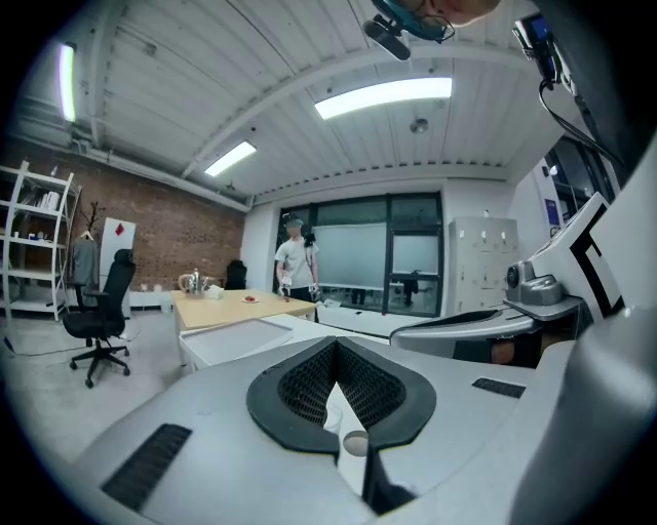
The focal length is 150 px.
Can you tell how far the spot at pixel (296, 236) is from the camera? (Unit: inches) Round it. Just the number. 68
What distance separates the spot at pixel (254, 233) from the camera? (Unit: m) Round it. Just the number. 3.60
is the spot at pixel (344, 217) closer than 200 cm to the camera No.
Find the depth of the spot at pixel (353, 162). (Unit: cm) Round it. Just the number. 229
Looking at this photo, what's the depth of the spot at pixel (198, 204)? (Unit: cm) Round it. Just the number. 270
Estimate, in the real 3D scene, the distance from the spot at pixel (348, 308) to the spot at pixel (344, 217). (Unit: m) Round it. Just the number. 1.78
